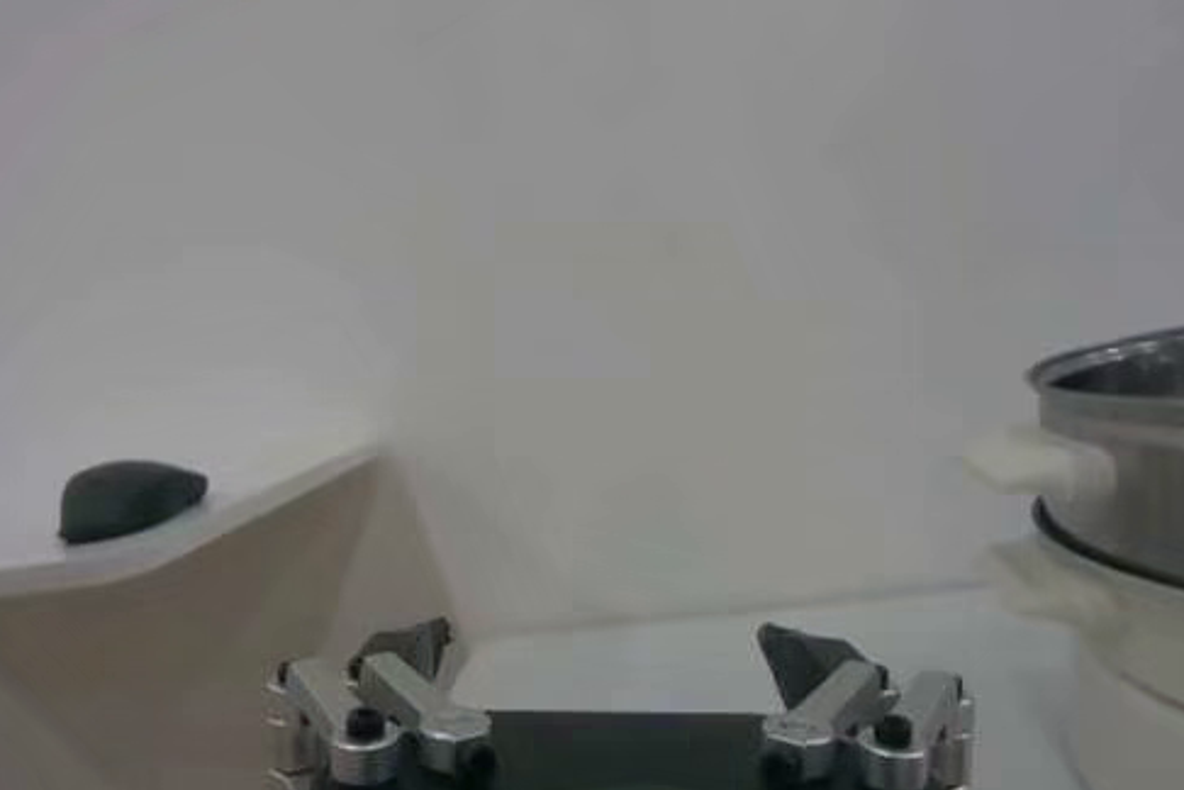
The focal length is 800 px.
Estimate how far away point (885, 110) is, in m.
0.625
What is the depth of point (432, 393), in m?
0.746
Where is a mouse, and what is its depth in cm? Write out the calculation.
Location: (125, 496)
Edge pixels: (61, 512), (205, 476)
Span in the image = √((205 - 61)² + (512 - 476)²) = 148 px
Physical span ≈ 9.5 cm
Depth = focal length × physical span / span in the image = 800 × 9.5 / 148 = 51.4 cm
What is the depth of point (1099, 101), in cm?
59.5
